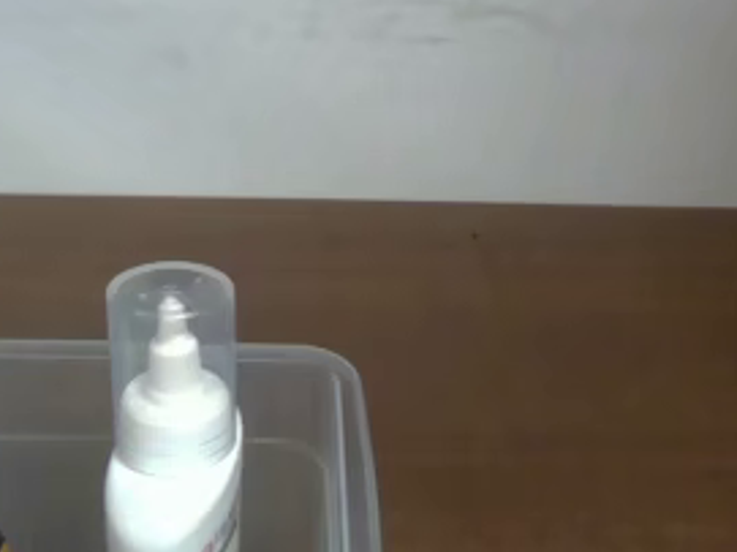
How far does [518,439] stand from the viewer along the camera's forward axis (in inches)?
15.57

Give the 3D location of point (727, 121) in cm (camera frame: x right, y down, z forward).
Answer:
(24.5, -10.6, 61.1)

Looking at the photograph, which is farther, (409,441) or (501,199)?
(501,199)

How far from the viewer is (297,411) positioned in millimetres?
270

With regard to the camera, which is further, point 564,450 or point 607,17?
point 607,17

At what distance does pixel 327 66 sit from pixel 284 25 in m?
0.039

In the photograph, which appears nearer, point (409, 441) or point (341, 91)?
point (409, 441)

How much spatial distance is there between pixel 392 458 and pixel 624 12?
0.350 meters

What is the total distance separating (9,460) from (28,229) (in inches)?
12.32

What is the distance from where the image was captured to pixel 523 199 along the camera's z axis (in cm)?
63.6

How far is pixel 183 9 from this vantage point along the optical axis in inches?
22.40

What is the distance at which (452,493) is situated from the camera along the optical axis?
36.2 cm

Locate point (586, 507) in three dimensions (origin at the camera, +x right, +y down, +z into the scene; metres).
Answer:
(0.088, 0.094, 0.358)

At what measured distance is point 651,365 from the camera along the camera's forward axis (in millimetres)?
453

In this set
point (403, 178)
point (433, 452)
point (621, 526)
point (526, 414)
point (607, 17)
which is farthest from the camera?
point (403, 178)

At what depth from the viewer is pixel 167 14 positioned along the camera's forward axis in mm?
571

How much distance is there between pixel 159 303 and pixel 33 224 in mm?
406

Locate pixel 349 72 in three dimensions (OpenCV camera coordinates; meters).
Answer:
(-0.013, -0.135, 0.591)

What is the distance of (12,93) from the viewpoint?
0.592 metres

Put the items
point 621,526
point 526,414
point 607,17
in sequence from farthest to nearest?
point 607,17 → point 526,414 → point 621,526

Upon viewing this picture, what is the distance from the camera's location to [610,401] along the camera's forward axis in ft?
1.393

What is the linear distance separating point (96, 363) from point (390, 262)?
29.7cm

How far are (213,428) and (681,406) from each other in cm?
28.4
